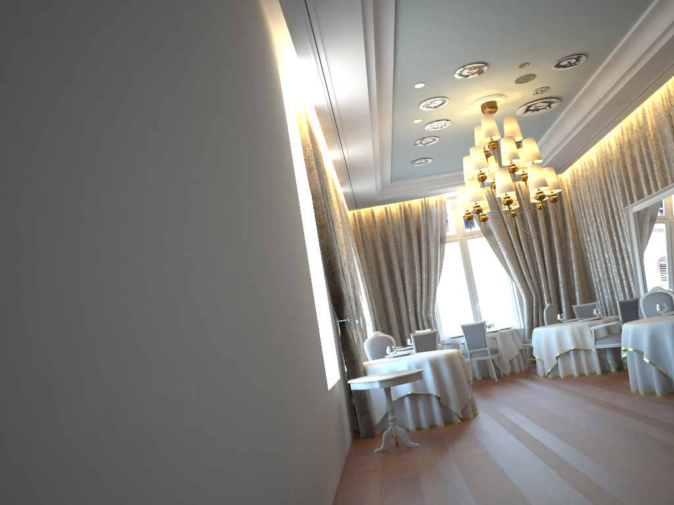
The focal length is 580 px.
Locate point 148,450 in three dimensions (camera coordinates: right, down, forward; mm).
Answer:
(-474, 497, 1468)

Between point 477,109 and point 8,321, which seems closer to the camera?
point 8,321

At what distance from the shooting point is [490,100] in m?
8.57

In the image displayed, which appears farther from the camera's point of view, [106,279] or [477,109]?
[477,109]

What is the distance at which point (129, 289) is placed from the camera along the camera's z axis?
1.52 metres

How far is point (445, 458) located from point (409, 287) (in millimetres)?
7925

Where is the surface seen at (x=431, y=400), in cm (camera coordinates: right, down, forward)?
(115, 181, 711)

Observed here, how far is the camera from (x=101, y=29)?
5.33 feet

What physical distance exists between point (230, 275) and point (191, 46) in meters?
1.03

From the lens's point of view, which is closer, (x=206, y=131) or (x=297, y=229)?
(x=206, y=131)

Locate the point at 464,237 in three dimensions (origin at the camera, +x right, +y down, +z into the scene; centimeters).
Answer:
(300, -35, 1373)

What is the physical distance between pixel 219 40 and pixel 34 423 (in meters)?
2.64

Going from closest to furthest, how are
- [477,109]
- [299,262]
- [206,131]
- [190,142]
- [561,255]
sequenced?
[190,142], [206,131], [299,262], [477,109], [561,255]

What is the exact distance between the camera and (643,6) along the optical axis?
653 centimetres

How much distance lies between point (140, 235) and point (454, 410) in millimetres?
6097

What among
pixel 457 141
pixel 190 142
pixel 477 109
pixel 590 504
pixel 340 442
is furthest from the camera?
pixel 457 141

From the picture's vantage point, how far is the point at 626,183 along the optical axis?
10.4 metres

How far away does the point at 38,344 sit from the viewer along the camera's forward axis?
108 centimetres

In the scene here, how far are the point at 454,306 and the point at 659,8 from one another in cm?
1415

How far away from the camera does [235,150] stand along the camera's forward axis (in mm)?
3158

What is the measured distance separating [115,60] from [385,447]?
528cm

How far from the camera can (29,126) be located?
1.18 metres

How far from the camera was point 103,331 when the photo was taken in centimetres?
134
